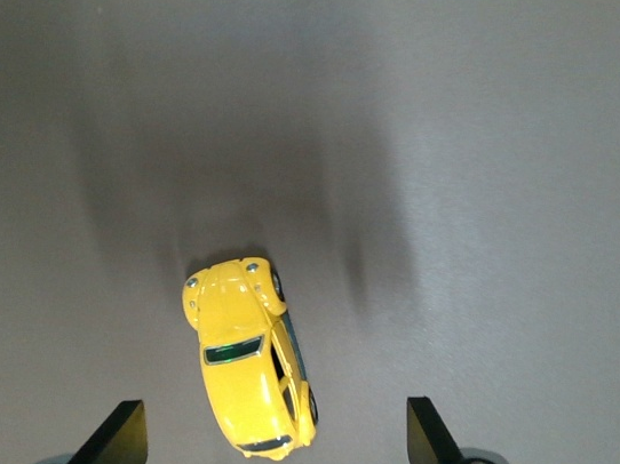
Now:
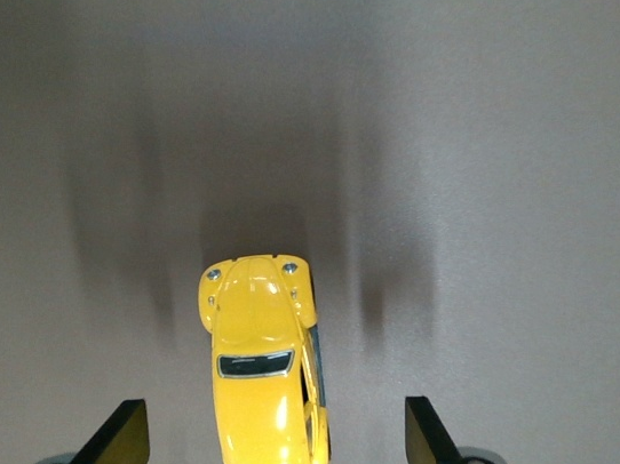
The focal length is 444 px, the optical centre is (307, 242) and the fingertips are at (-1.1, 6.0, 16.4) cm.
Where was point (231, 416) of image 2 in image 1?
[221, 395]
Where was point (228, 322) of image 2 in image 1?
[208, 320]
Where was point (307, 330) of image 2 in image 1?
[277, 317]
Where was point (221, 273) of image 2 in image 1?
[198, 281]
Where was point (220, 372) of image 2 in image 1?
[207, 360]
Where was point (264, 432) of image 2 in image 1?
[250, 405]
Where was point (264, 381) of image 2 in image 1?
[242, 362]
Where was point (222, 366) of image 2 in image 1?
[208, 356]
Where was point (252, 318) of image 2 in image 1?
[226, 313]
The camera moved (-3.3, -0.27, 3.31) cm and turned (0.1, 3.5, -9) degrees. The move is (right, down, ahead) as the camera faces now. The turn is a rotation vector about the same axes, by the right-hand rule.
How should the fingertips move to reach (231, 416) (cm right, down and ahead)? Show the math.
Same point in image 1: (221, 395)
Lens distortion: small
Without the rotation = (221, 395) rotated by (-0.1, -3.5, 9) degrees = (169, 381)
Shift in x = 169 - 231 = -62 px
Pixels from centre = 169 - 307 = -138 px
Depth = (focal length * move right - pixels from centre * move ahead) / shift = (444 * (-3.3) - (-138) * 3.31) / (-62) = (-1465.2 - (-456.78)) / (-62) = -1008.42 / (-62) = 16.3 cm
Right of the camera = (x - centre x) * depth / focal length = (231 - 307) * 16.3 / 444 = -2.8 cm
Down from the camera = (y - centre y) * depth / focal length = (416 - 242) * 16.3 / 444 = 6.4 cm
Offset = (right, down, depth) - fingertips = (-2.8, 6.4, 16.3) - (-1.1, 6.0, 16.4) = (-1.7, 0.4, -0.1) cm
If I closed now, would that point be between the fingertips? yes
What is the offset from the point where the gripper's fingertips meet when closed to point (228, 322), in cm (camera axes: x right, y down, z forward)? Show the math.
Same point in image 1: (208, 320)
Lens distortion: small
Without the rotation = (208, 320) rotated by (-0.1, -3.5, 9) degrees = (168, 303)
Shift in x = 168 - 228 = -60 px
Pixels from centre = 168 - 307 = -139 px
Depth = (focal length * move right - pixels from centre * move ahead) / shift = (444 * (-3.3) - (-139) * 3.31) / (-60) = (-1465.2 - (-460.09)) / (-60) = -1005.11 / (-60) = 16.8 cm
Right of the camera = (x - centre x) * depth / focal length = (228 - 307) * 16.8 / 444 = -3.0 cm
Down from the camera = (y - centre y) * depth / focal length = (322 - 242) * 16.8 / 444 = 3.0 cm
Offset = (right, down, depth) - fingertips = (-3.0, 3.0, 16.8) - (-1.1, 6.0, 16.4) = (-1.9, -3.0, 0.4) cm
If I closed now, would that point be between the fingertips? no
